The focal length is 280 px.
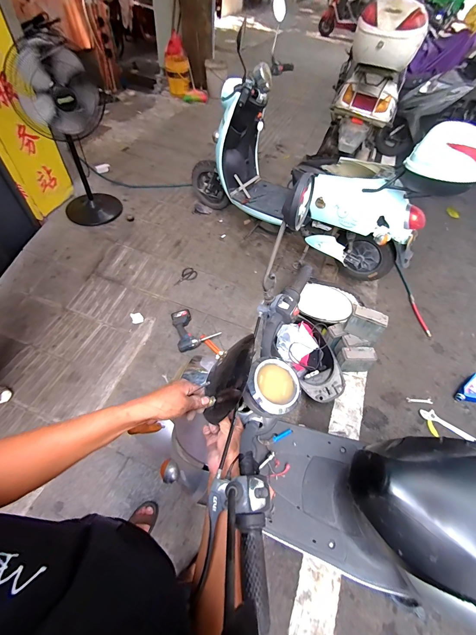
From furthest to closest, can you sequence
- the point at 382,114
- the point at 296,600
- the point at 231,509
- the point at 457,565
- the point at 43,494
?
the point at 382,114
the point at 43,494
the point at 296,600
the point at 457,565
the point at 231,509

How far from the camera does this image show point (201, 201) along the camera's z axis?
2298mm

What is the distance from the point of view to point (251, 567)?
389mm

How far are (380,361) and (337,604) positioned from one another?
1.111 meters

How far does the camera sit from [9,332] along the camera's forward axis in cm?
173.2

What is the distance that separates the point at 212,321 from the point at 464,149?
1500 millimetres

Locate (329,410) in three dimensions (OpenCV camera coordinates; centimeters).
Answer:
(49.0, 49.7, 151.3)

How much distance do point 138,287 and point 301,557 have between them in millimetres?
1665

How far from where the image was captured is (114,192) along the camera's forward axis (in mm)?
2318

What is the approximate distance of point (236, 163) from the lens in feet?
6.110

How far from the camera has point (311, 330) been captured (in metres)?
1.632

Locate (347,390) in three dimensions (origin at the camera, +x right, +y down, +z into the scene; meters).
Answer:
(0.614, 0.410, 1.587)

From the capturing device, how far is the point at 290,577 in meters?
1.125

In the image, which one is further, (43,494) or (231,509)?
(43,494)

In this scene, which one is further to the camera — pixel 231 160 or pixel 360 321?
pixel 231 160

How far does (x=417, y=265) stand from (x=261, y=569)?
2.446 metres

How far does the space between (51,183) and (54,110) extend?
22.42 inches

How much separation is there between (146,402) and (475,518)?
785mm

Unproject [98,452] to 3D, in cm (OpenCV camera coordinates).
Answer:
(-65.7, 63.9, 133.0)

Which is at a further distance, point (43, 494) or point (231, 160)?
point (231, 160)

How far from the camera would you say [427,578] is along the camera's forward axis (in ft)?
2.162

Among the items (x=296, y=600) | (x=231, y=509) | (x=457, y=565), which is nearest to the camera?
(x=231, y=509)

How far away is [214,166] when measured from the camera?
6.863ft
